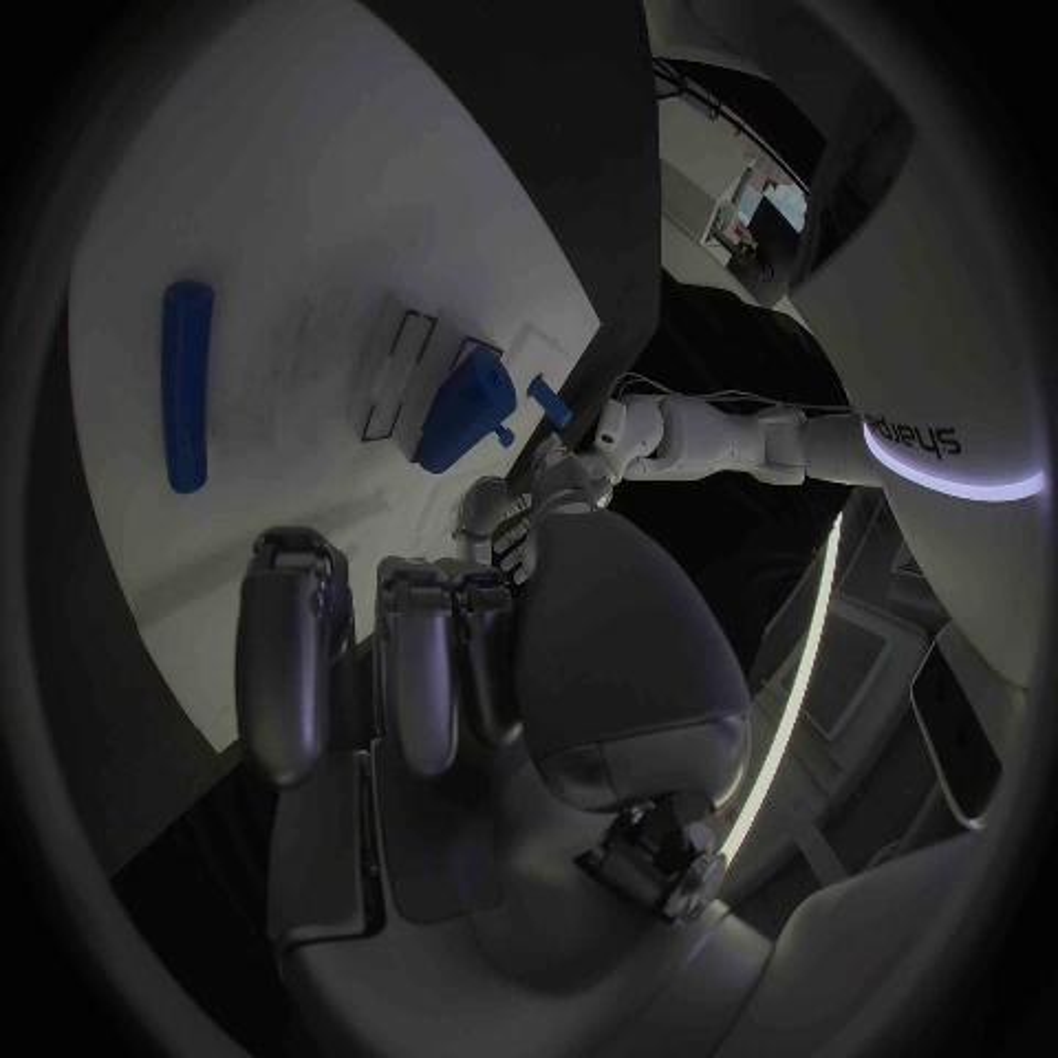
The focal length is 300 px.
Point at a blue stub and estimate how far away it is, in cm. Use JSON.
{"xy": [474, 402], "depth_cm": 13.9}
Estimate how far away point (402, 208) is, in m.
0.078
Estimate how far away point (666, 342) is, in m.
1.108
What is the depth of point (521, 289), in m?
0.165
